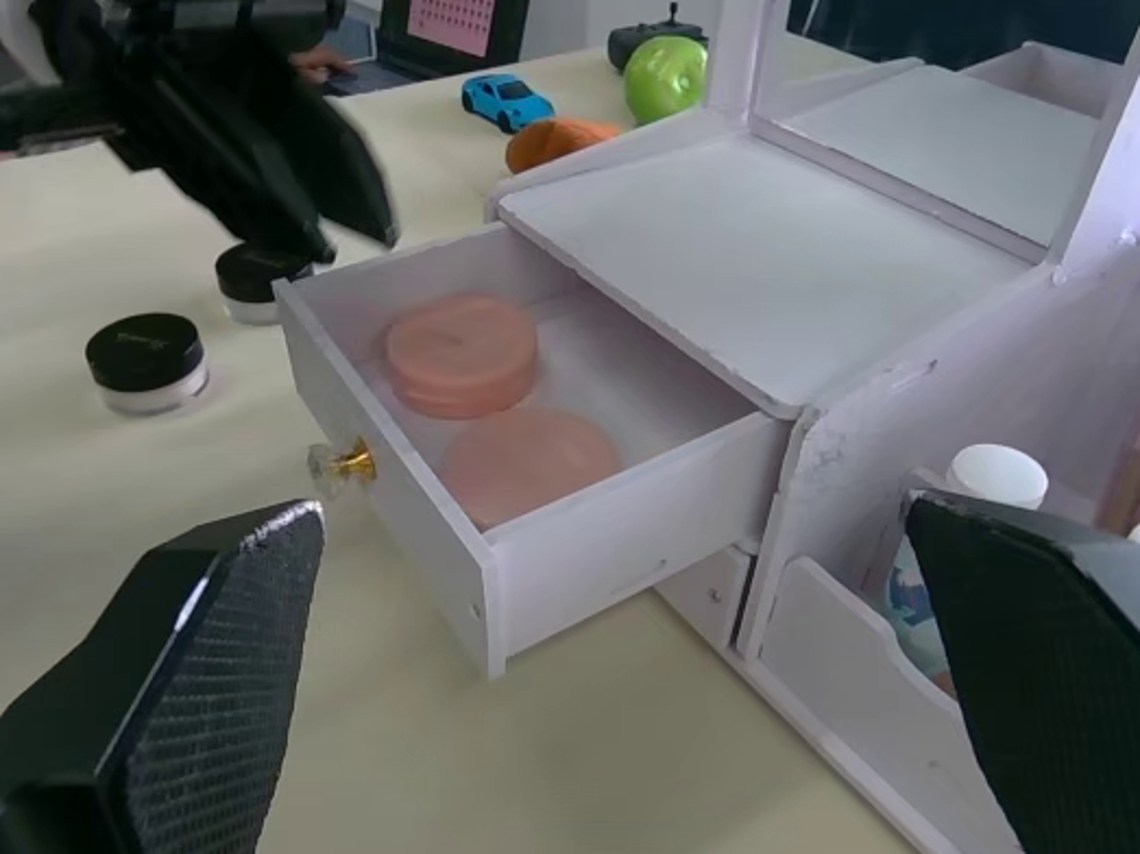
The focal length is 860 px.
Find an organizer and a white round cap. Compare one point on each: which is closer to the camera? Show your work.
Organizer: at (790, 327), depth ≈ 25.5 cm
White round cap: at (995, 473), depth ≈ 22.2 cm
Depths: 22.2 < 25.5
Answer: white round cap
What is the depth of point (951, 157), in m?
0.320
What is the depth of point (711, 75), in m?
0.358
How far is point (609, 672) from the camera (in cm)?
30.1
